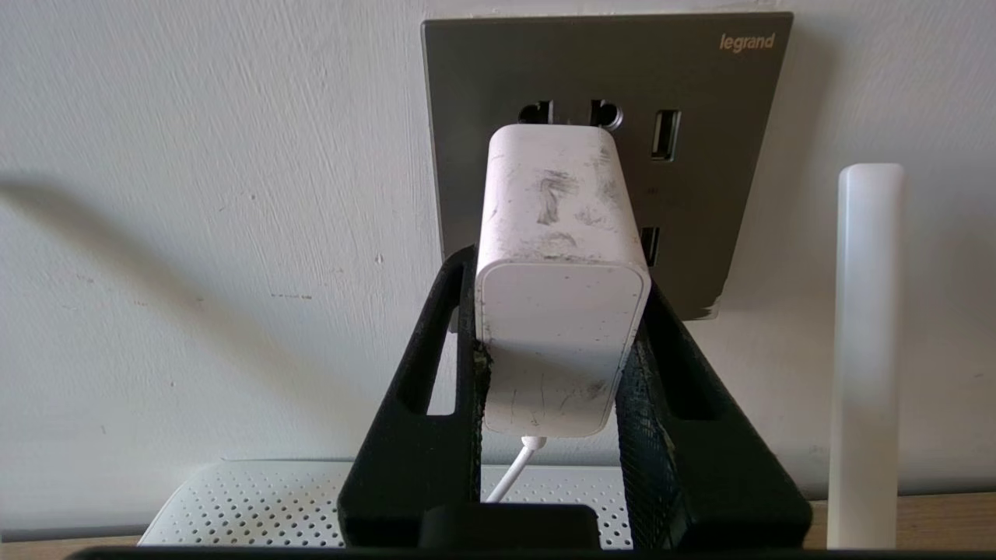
Give your best guess for how wide the white cube adapter at <560, 273> is.
(1) 13.1 centimeters (2) 6.3 centimeters (3) 3.0 centimeters (4) 27.3 centimeters
Answer: 3
Before I go further, how long is the white cube adapter at <560, 273>?
(1) 1.8 centimeters (2) 3.6 centimeters (3) 7.0 centimeters
Answer: 3
depth of the white cube adapter at <560, 273>
(1) 8.7 centimeters (2) 18.4 centimeters
Answer: 1
Depth-wise, the white router at <257, 498> or the dark grey wall socket at <606, 69>: which comes first?
(1) the dark grey wall socket (2) the white router
Answer: 1
